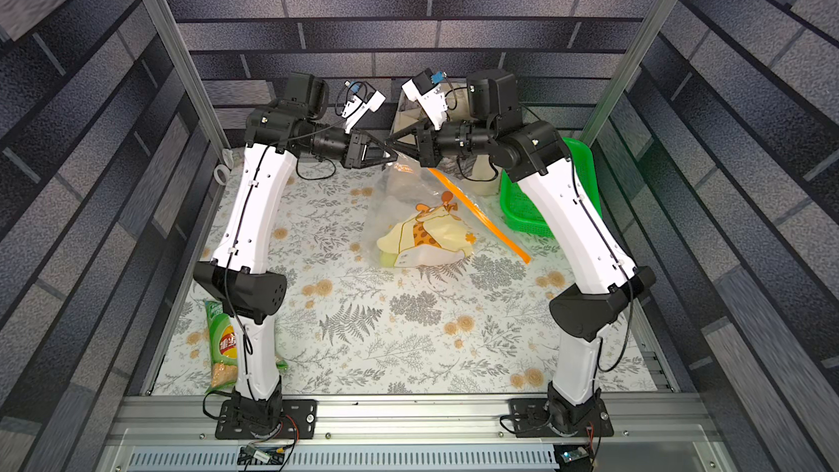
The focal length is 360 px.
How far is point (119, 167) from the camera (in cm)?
75.8
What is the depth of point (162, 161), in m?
0.908
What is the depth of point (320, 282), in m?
0.958
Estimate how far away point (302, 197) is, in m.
1.136
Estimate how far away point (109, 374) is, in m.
0.735
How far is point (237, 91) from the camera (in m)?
1.063
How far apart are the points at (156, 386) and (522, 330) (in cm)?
84.3
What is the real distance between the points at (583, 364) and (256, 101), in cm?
103.0
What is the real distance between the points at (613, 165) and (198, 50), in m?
1.218
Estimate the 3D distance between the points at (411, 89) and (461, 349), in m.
0.612
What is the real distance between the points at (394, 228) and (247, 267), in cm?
39.9
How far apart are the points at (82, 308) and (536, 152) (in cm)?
82.3
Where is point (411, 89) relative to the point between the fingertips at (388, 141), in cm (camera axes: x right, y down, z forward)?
3.6, -6.9, -8.4
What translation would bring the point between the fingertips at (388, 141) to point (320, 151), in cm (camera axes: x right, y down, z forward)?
-11.5, 2.4, -4.0
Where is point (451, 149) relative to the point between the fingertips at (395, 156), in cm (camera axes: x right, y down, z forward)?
8.7, -0.3, -9.0
